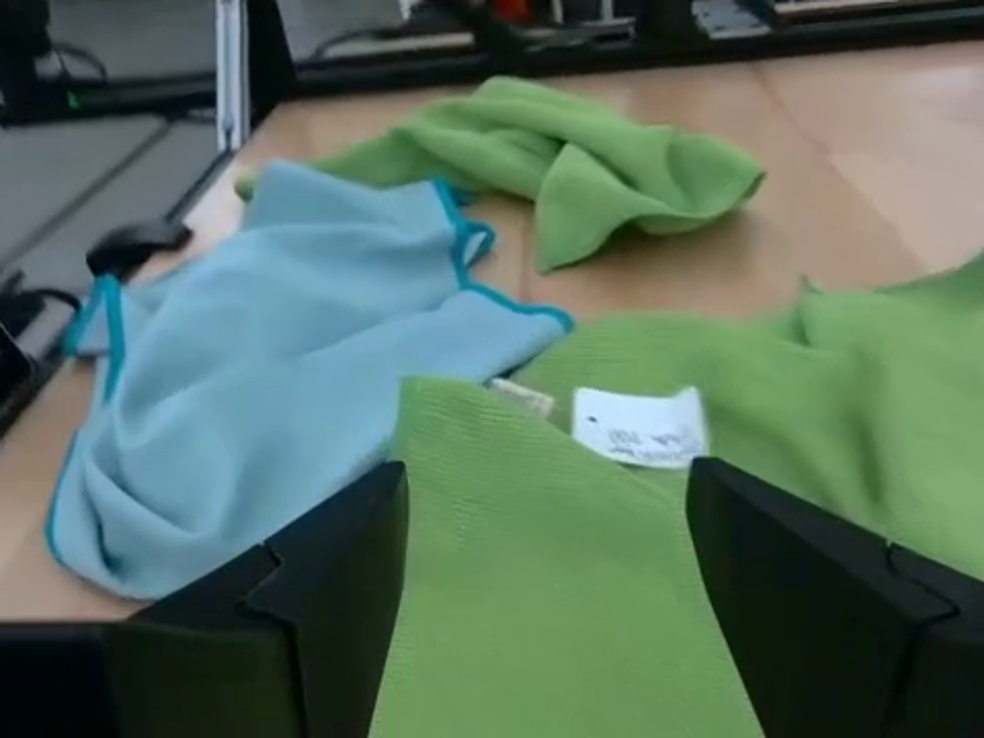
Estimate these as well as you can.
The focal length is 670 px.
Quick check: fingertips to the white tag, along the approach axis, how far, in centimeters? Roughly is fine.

13

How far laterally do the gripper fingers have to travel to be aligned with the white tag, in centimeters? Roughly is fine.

5 to the right

